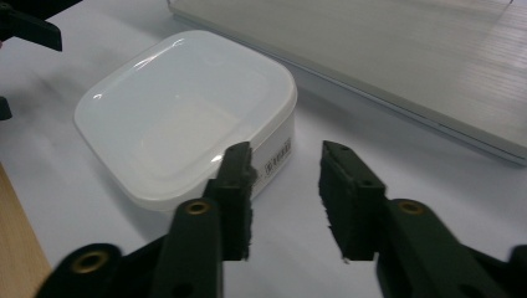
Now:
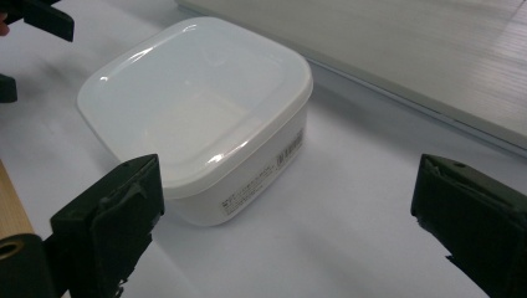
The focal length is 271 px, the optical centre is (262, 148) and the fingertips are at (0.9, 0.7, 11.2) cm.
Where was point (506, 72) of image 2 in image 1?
[489, 76]
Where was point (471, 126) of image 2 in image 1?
[455, 129]
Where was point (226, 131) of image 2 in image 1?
[217, 141]
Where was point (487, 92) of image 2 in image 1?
[471, 97]
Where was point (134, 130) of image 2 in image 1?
[129, 142]
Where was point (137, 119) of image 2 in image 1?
[130, 134]
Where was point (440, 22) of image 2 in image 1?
[427, 27]
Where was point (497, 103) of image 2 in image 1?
[480, 107]
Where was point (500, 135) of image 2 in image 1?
[482, 139]
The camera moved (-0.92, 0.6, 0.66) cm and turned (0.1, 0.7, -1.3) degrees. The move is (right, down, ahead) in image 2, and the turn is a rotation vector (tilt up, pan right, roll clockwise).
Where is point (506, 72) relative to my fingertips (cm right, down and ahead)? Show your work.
Match in image 1: (489, 76)
Lens distortion: small
With the camera's turn undone = (489, 76) rotated by (-0.1, -0.7, 1.3) degrees = (485, 82)
Disparity in x = 485 - 506 = -21 px
Pixels from centre = 485 - 262 = 223 px
Depth = (focal length · move right - pixels from centre · move ahead) / disparity = (271 · (-0.92) - 223 · 0.66) / (-21) = (-249.32 - 147.18) / (-21) = -396.5 / (-21) = 18.9 cm
Right of the camera = (x - centre x) · depth / focal length = (506 - 262) · 18.9 / 271 = 17.0 cm
Down from the camera = (y - centre y) · depth / focal length = (72 - 148) · 18.9 / 271 = -5.3 cm
From the fingertips = (right, down, depth) - fingertips = (17.0, -5.3, 18.9) - (0.9, 0.7, 11.2) = (16.1, -6.0, 7.7) cm
Between the fingers? no
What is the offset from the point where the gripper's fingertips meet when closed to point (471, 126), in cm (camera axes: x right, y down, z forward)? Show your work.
Match in image 1: (455, 129)
Lens distortion: small
With the camera's turn undone = (455, 129) rotated by (-0.1, -0.7, 1.3) degrees = (450, 134)
Disparity in x = 450 - 471 = -21 px
Pixels from centre = 450 - 262 = 188 px
Depth = (focal length · move right - pixels from centre · move ahead) / disparity = (271 · (-0.92) - 188 · 0.66) / (-21) = (-249.32 - 124.08) / (-21) = -373.4 / (-21) = 17.8 cm
Right of the camera ≈ 13.9 cm
Down from the camera ≈ -1.5 cm
From the fingertips = (right, down, depth) - fingertips = (13.9, -1.5, 17.8) - (0.9, 0.7, 11.2) = (13.0, -2.2, 6.6) cm
Between the fingers? no
